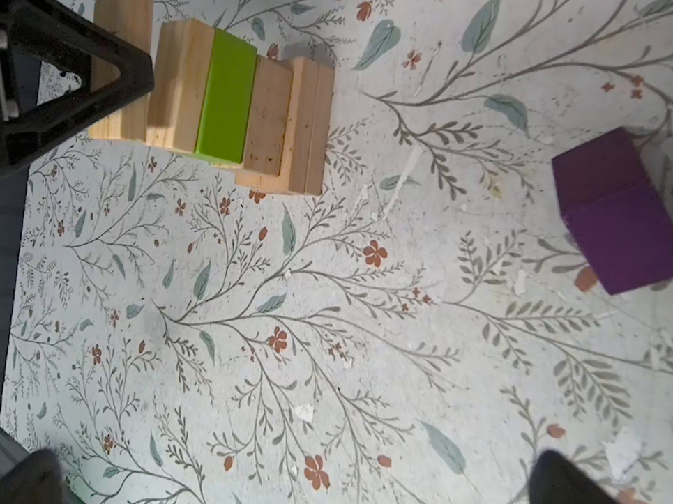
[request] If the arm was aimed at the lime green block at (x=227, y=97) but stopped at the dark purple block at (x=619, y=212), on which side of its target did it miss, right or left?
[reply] right
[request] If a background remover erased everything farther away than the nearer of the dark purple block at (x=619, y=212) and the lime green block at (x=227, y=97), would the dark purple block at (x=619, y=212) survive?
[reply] yes
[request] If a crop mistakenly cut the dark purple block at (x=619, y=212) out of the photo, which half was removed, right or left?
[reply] right
